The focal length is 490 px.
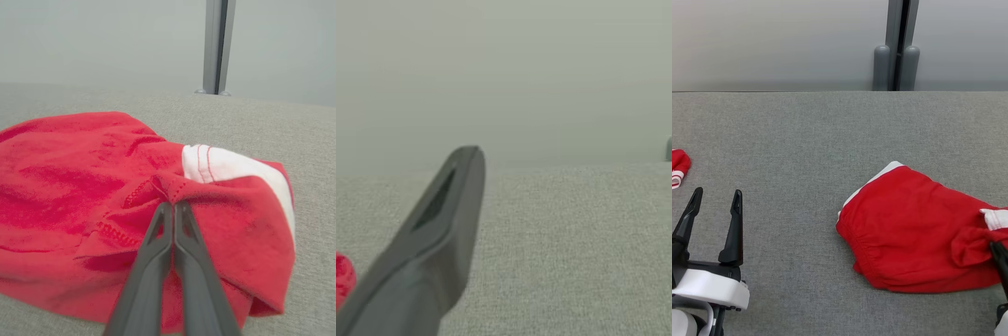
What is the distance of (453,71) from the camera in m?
0.737

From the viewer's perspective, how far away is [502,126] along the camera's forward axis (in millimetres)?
778

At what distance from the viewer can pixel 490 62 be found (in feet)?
2.385

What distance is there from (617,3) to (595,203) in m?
0.390

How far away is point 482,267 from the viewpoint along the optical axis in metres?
0.325

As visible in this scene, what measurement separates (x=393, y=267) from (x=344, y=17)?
0.700 meters

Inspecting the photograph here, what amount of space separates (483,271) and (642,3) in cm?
49.4

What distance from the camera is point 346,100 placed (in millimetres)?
775

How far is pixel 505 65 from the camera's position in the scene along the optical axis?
0.727 m

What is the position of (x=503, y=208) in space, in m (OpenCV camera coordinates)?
(0.001, 0.031, 0.393)

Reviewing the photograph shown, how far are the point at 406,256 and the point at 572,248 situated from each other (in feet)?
0.868

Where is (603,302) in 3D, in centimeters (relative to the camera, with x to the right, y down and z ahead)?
(5.8, 7.8, 28.7)

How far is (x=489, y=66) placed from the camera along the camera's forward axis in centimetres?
73.0

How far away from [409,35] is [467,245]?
669 millimetres

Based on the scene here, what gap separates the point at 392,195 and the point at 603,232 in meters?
0.183

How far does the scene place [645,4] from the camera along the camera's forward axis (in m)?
0.662

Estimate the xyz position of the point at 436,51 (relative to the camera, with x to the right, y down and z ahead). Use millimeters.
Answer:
(-95, -167, 724)

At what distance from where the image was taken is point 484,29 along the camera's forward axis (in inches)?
27.64
